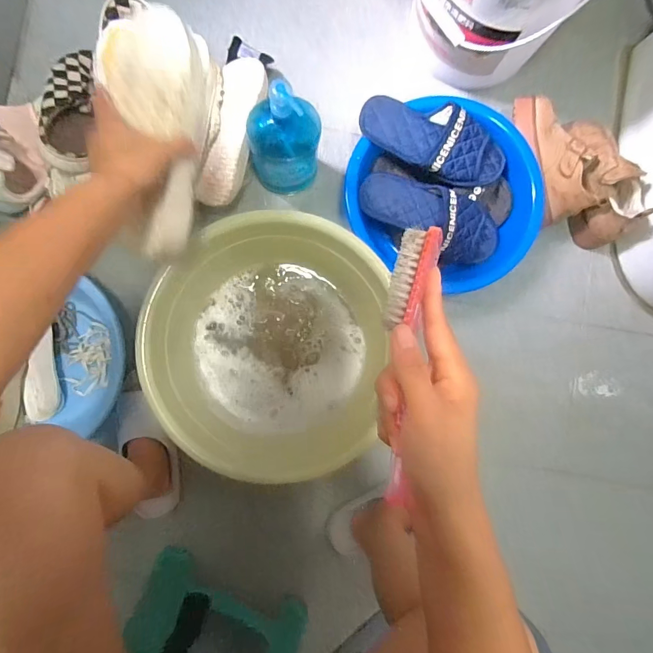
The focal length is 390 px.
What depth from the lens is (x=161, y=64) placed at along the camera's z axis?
1.313 ft

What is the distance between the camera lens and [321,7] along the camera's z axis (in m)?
0.770

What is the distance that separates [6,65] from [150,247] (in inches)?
23.20

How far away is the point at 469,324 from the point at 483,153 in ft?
1.031

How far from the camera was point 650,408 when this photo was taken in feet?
2.753

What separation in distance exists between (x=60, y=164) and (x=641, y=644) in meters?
1.437

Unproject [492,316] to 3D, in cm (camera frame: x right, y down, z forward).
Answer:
(32.2, -1.9, 76.9)

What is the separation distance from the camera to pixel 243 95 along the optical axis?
64.4 cm

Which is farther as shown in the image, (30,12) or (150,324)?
(30,12)

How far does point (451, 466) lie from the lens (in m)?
0.232

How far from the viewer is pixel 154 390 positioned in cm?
57.6

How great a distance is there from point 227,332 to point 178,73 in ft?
1.350

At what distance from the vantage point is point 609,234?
72.1 centimetres

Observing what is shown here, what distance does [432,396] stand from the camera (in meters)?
0.241

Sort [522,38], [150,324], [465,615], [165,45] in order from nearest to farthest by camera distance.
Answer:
[465,615] → [165,45] → [150,324] → [522,38]

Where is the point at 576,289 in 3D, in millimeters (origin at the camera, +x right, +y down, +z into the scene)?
(496, -73, 786)

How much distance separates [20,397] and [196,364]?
0.301 metres

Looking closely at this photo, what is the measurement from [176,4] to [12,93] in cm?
34.9

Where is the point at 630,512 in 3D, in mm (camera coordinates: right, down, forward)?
(671, 412, 881)

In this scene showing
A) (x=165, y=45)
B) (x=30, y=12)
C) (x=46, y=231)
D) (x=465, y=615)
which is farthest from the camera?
(x=30, y=12)

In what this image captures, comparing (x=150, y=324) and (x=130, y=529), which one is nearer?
(x=150, y=324)

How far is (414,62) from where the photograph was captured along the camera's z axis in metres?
0.775
